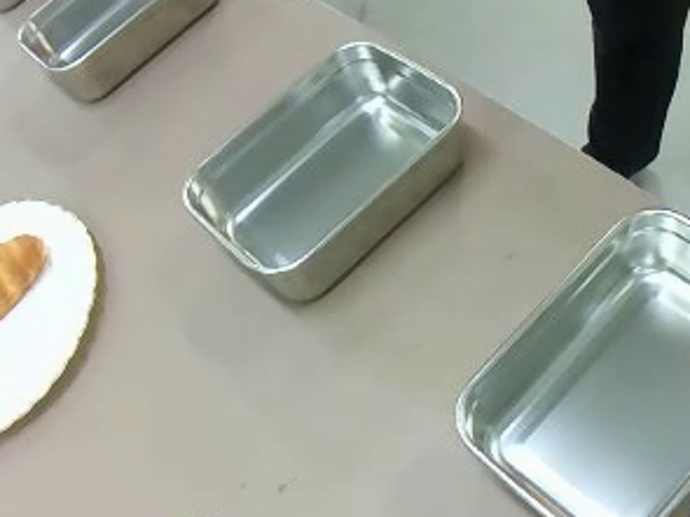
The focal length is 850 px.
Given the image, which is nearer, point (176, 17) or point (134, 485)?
point (134, 485)

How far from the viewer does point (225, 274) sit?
60.7cm

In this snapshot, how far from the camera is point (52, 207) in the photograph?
0.686 m

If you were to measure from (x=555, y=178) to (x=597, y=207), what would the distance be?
0.038 metres

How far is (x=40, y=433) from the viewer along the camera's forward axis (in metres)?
0.581

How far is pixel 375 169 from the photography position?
61.8cm

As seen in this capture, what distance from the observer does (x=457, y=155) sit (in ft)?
1.911

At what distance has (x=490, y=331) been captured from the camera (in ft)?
1.714

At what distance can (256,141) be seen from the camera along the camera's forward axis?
24.21 inches

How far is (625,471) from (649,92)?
969mm

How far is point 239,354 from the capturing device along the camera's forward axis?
568 mm

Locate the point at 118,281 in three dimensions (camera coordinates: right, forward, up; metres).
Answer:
(-0.175, 0.636, -0.017)

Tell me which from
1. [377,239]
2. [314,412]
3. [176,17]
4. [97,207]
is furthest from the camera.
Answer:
[176,17]

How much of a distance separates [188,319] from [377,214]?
0.518ft

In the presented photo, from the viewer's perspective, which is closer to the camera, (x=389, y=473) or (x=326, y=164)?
(x=389, y=473)

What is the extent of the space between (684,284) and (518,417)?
0.132m

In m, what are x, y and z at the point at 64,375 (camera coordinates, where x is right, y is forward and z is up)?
(-0.209, 0.603, -0.085)
